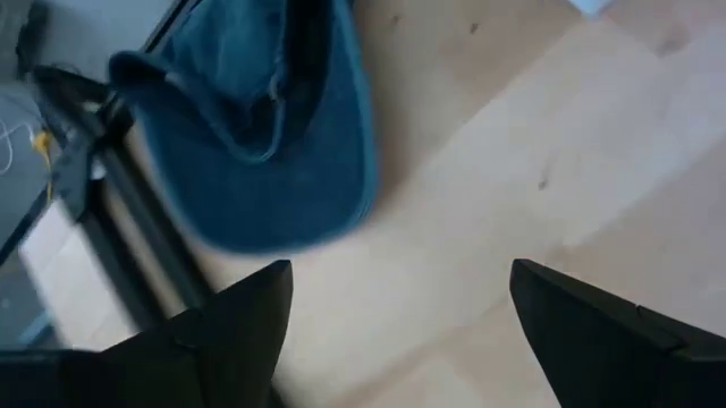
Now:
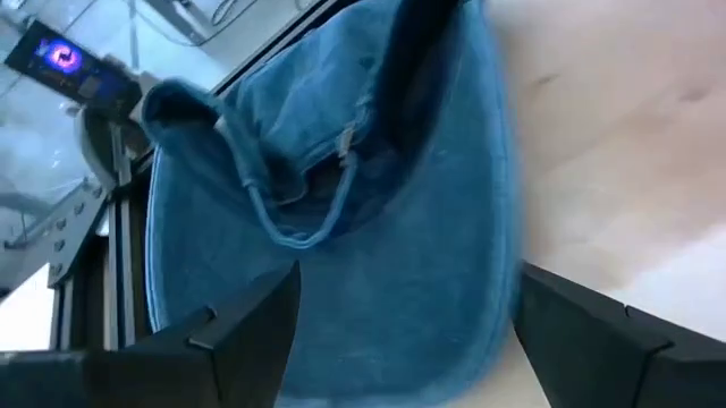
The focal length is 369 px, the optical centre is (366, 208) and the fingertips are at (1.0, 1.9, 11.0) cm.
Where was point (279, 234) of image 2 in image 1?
[245, 155]
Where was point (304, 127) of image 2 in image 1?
[240, 74]
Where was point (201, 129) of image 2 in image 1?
[157, 85]
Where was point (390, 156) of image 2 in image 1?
[306, 86]
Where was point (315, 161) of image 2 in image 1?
[255, 100]
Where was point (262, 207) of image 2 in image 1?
[230, 142]
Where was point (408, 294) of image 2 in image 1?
[328, 176]
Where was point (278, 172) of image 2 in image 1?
[230, 109]
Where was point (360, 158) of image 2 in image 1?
[285, 97]
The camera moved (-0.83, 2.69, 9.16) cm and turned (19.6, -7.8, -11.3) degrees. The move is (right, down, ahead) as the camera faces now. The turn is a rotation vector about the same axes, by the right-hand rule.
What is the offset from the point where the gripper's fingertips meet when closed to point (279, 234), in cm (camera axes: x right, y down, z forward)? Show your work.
Match in image 1: (245, 155)
Lens distortion: small
Without the rotation = (245, 155) rotated by (-19.6, 7.8, 11.3) degrees = (299, 264)
Parallax in y = 264 - 234 = 30 px
Pixels from centre = 264 - 208 = 56 px
Depth = (focal length · move down - pixels from centre · move ahead) / parallax = (369 · 2.69 - 56 · 9.16) / 30 = (992.61 - 512.96) / 30 = 479.65 / 30 = 16.0 cm
Right of the camera = (x - centre x) · depth / focal length = (279 - 366) · 16.0 / 369 = -3.8 cm
Down from the camera = (y - centre y) · depth / focal length = (234 - 208) · 16.0 / 369 = 1.1 cm
Offset = (right, down, depth) - fingertips = (-3.8, 1.1, 16.0) - (1.0, 1.9, 11.0) = (-4.8, -0.8, 5.0) cm
Between the fingers? no
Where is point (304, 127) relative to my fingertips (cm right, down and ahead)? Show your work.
Match in image 1: (240, 74)
Lens distortion: small
Without the rotation = (240, 74) rotated by (-19.6, 7.8, 11.3) degrees = (314, 192)
Parallax in y = 192 - 127 = 65 px
Pixels from centre = 192 - 208 = -16 px
Depth = (focal length · move down - pixels from centre · move ahead) / parallax = (369 · 2.69 - (-16) · 9.16) / 65 = (992.61 - (-146.56)) / 65 = 1139.17 / 65 = 17.5 cm
Right of the camera = (x - centre x) · depth / focal length = (304 - 366) · 17.5 / 369 = -2.9 cm
Down from the camera = (y - centre y) · depth / focal length = (127 - 208) · 17.5 / 369 = -3.8 cm
Offset = (right, down, depth) - fingertips = (-2.9, -3.8, 17.5) - (1.0, 1.9, 11.0) = (-3.9, -5.7, 6.5) cm
Between the fingers? no
